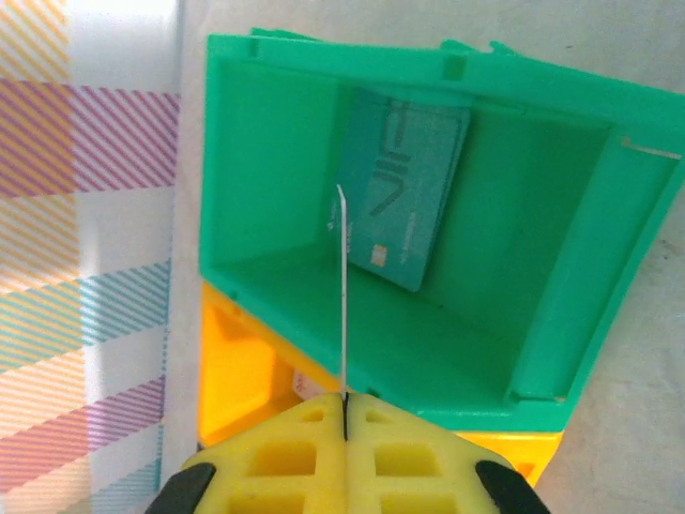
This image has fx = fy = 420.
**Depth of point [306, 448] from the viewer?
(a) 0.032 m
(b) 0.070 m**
b

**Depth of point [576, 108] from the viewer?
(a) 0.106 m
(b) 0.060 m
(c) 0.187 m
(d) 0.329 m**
a

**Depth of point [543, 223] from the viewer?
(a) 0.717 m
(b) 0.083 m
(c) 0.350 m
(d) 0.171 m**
d

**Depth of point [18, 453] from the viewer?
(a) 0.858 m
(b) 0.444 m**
b

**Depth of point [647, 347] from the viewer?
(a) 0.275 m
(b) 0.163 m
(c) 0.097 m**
b

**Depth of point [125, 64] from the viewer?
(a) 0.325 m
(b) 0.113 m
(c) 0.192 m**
a

